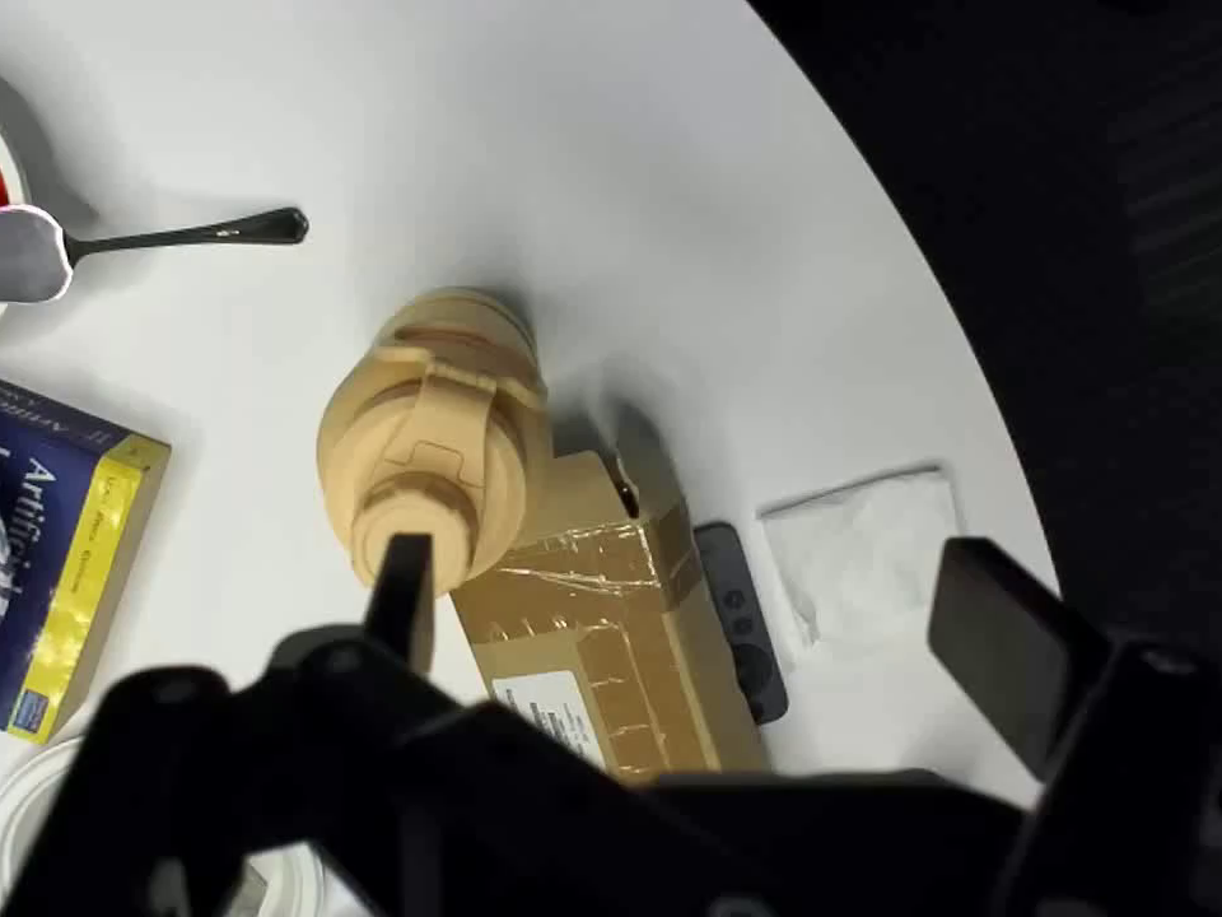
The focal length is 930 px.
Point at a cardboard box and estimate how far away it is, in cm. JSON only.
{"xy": [589, 615], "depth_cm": 50.2}
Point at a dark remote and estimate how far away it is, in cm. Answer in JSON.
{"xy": [726, 568], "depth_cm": 56.5}
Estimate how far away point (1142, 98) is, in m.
1.255
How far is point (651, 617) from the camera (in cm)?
49.0
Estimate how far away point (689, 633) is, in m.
0.495
